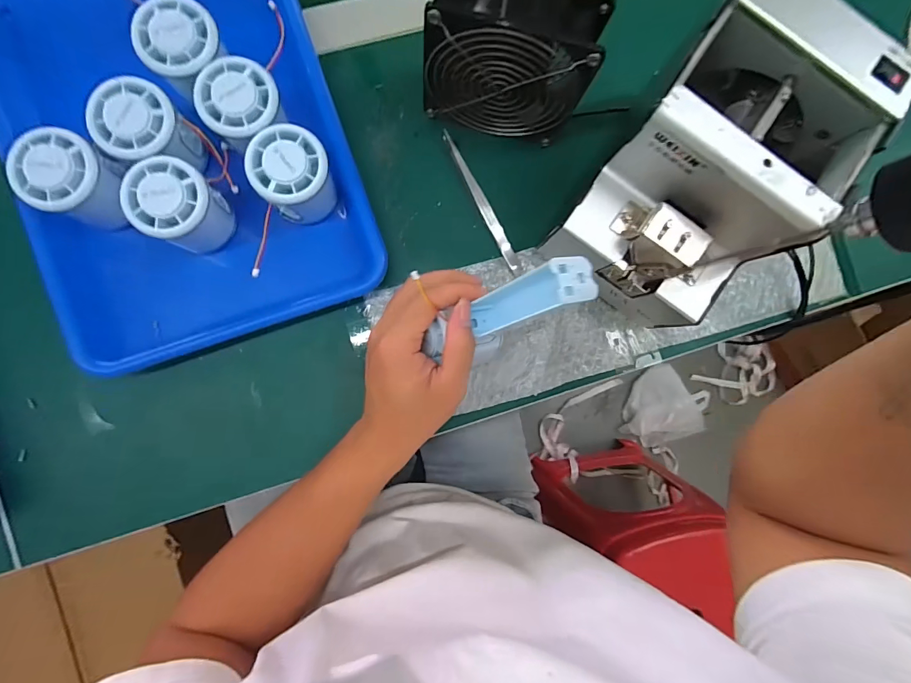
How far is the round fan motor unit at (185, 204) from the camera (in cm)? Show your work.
Opposite edges: (121, 182), (236, 225)
Actual size across the view ≈ 9.4 cm
Size in pixels = sqrt((236 - 121)^2 + (225 - 182)^2) = 123 px
Focal length ≈ 420 px
Depth = focal length * actual size / size in pixels = 420 * 9.4 / 123 = 32.1 cm
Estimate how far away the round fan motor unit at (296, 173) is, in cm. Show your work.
Opposite edges: (290, 123), (290, 221)
Actual size across the view ≈ 7.6 cm
Size in pixels = 221 - 123 = 98 px
Depth = focal length * actual size / size in pixels = 420 * 7.6 / 98 = 32.6 cm
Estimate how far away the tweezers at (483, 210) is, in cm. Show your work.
Opposite edges: (444, 129), (519, 275)
Actual size across the view ≈ 14.4 cm
Size in pixels = sqrt((519 - 444)^2 + (275 - 129)^2) = 164 px
Depth = focal length * actual size / size in pixels = 420 * 14.4 / 164 = 36.9 cm
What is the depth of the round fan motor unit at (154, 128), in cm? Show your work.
Opposite edges: (88, 135), (197, 135)
Actual size across the view ≈ 8.3 cm
Size in pixels = 197 - 88 = 109 px
Depth = focal length * actual size / size in pixels = 420 * 8.3 / 109 = 32.0 cm
